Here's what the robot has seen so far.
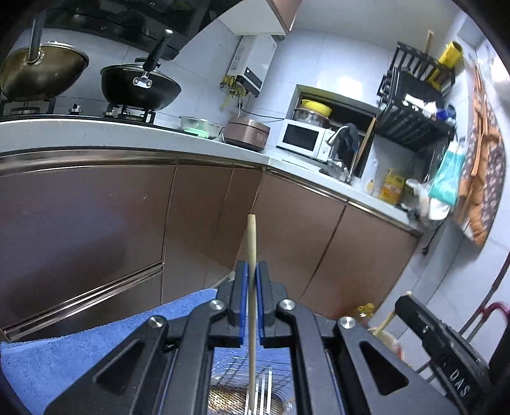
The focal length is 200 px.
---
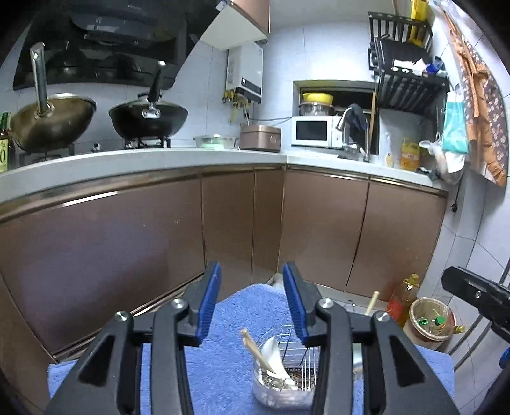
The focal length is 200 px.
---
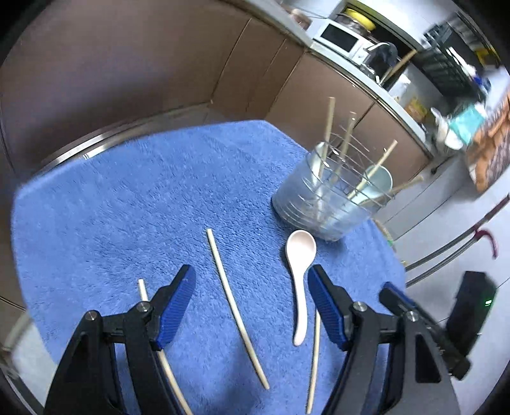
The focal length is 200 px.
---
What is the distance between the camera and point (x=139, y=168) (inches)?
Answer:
9.0in.
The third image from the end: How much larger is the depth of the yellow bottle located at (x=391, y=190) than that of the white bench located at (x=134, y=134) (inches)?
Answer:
31.4in.
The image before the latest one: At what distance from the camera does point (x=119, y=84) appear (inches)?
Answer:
24.6in.
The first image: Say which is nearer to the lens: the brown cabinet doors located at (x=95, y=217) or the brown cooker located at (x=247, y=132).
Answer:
The brown cabinet doors.
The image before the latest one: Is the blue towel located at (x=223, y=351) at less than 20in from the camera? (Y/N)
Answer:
Y.
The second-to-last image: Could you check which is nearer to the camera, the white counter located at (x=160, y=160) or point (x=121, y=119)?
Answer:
The white counter located at (x=160, y=160).
